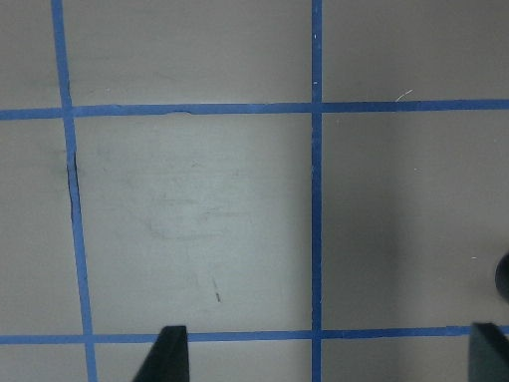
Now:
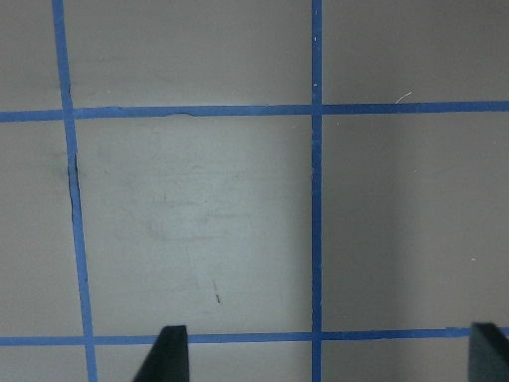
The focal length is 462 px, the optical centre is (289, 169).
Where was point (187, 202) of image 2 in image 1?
[187, 201]
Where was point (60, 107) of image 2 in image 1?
[59, 105]
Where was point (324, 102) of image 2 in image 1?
[324, 100]
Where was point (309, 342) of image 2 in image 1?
[309, 340]
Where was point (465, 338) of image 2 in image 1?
[465, 337]
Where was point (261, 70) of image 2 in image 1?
[261, 68]
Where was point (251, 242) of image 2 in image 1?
[251, 241]
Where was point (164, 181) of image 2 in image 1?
[164, 179]
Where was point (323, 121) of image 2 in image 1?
[323, 119]
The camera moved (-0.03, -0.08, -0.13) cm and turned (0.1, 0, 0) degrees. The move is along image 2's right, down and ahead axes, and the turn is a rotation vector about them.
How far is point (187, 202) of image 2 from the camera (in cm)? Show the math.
Match in image 1: (187, 201)
Lens distortion: small
Corrected for the turn = (187, 201) rotated by (-0.1, 0, 0) degrees = (187, 202)
Parallax in x = 187 - 187 = 0 px, too small to triangulate
Depth: about 46.3 cm
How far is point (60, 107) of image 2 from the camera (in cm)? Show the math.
Match in image 1: (59, 105)
Lens distortion: small
Corrected for the turn = (59, 105) rotated by (-0.1, 0, 0) degrees = (59, 106)
Parallax in x = 59 - 60 = -1 px, too small to triangulate
Depth: about 44.5 cm
